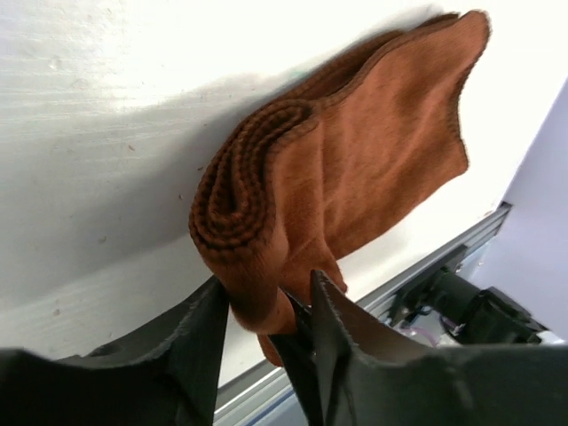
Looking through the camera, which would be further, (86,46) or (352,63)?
(352,63)

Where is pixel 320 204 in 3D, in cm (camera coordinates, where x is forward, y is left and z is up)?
(18.7, -1.7, 0.6)

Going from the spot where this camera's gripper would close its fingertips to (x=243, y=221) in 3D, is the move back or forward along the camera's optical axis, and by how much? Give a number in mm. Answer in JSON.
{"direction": "back", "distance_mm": 21}

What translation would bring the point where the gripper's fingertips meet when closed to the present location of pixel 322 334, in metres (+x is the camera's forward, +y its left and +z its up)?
(-0.043, -0.018, -0.012)

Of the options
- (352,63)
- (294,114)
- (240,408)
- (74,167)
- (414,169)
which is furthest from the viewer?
(240,408)

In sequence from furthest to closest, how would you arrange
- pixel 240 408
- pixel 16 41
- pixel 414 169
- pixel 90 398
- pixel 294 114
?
pixel 240 408 → pixel 414 169 → pixel 294 114 → pixel 16 41 → pixel 90 398

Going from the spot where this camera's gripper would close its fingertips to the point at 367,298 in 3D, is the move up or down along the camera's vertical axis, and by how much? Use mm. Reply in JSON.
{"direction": "down", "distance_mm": 69}

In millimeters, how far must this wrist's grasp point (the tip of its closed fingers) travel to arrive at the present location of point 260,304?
14

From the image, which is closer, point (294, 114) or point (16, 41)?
point (16, 41)

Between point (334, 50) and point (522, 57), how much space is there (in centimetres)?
28.7

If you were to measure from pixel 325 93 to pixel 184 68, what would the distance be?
7.1cm

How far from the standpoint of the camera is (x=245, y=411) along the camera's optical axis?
0.311m

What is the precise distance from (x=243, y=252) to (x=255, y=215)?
1.5cm

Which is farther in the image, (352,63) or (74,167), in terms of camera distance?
(352,63)

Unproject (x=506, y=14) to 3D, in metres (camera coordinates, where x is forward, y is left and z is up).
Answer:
(0.280, -0.177, 0.165)

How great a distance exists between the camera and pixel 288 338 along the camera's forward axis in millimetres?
170

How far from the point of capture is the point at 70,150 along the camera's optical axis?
0.380 ft

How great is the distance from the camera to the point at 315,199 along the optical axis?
18.0cm

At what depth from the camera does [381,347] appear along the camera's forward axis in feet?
0.229

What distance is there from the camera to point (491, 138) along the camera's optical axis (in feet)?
1.334

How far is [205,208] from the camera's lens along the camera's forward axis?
13.4 centimetres

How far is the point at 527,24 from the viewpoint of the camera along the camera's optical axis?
317mm

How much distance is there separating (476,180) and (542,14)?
0.190 m

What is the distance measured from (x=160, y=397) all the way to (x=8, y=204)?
0.298ft

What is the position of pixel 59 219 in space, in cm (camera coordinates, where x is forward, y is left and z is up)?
(12.4, 8.4, -0.1)

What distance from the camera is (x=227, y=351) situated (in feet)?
0.808

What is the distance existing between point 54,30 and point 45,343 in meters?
0.122
